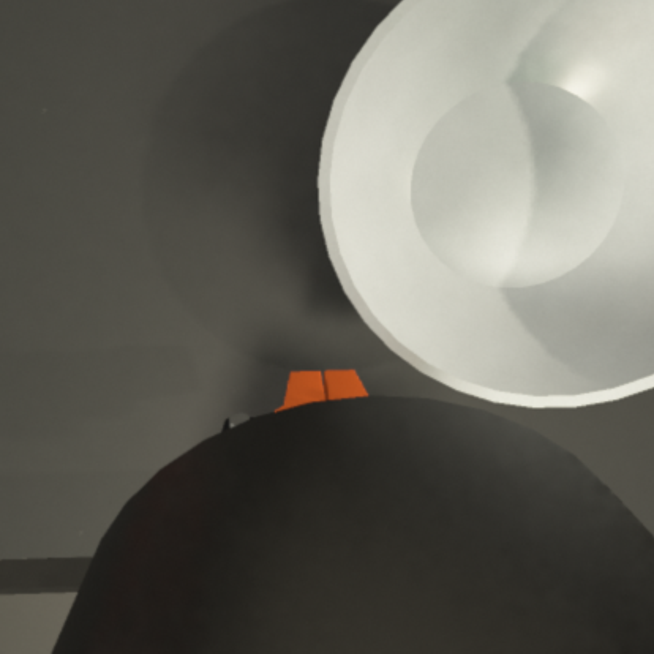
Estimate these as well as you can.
* **Wrist camera up/down from the tool axis toward the bowl @ x=563, y=166:** up
* **jaw tip to the spot at pixel x=637, y=172 distance:** 4.4 inches
* **lateral gap from the fingertips to the bowl @ x=563, y=166:** 2.9 inches right
* **fingertip plane to the bowl @ x=563, y=166:** 1.0 inches
* **TCP aim correction toward the spot at pixel x=324, y=105:** 0.1 inches right and 3.1 inches up
* **the spot at pixel x=324, y=105 approach depth from the gripper tips:** 1.7 inches
